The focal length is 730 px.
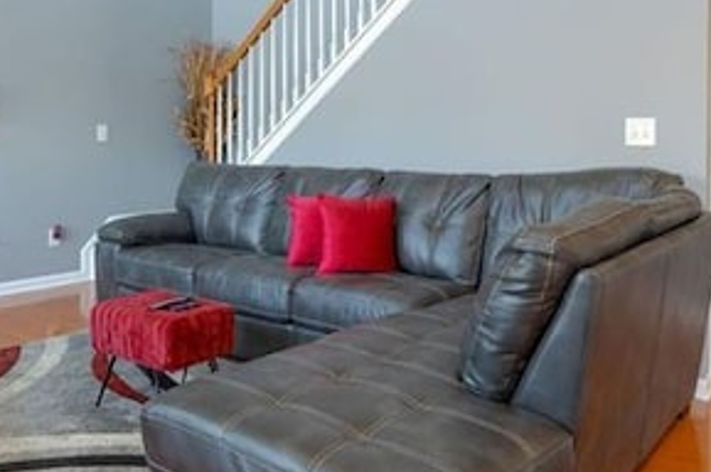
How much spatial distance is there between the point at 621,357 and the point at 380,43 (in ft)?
8.61

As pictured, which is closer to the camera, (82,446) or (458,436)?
(458,436)

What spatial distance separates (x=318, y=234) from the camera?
368cm

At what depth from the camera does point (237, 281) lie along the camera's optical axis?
3514 millimetres

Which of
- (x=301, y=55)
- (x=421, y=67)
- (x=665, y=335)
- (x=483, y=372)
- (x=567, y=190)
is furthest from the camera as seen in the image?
(x=301, y=55)

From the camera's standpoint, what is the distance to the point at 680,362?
2.68 meters

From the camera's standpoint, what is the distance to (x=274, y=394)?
183cm

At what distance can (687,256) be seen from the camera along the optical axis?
92.9 inches

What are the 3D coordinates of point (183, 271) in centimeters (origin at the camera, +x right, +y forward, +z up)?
(-88, 372, -17)

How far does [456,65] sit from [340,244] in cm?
117

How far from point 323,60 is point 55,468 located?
2919mm

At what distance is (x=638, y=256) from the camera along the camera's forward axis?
6.38ft

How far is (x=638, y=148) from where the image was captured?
132 inches

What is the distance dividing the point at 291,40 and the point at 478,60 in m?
1.53

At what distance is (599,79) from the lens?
3427mm

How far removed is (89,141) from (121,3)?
1.16m

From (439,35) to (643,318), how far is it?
227 centimetres

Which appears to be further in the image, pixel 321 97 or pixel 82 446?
pixel 321 97

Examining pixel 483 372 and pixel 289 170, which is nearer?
pixel 483 372

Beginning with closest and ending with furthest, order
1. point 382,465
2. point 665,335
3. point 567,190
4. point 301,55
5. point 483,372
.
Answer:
point 382,465, point 483,372, point 665,335, point 567,190, point 301,55

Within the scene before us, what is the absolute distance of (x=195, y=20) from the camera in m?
6.37

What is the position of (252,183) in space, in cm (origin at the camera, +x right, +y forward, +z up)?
(-62, 428, 32)

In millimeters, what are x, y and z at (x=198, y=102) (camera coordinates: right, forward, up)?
(-1259, 5712, 1075)
